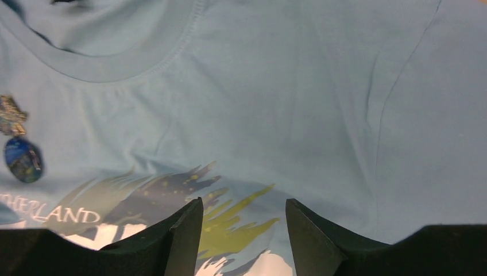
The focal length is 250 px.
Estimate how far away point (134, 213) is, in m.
0.223
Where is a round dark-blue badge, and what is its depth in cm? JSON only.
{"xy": [23, 160], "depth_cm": 23.8}
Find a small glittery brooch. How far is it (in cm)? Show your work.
Location: (10, 115)
Edges: (14, 99), (14, 135)
Span in pixels = 135 - 99 = 36 px
Real span ≈ 3.4 cm
Distance from the camera = focal length · real span / span in pixels = 250 · 3.4 / 36 = 23.6 cm
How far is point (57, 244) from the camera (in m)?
0.035
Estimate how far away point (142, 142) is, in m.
0.204
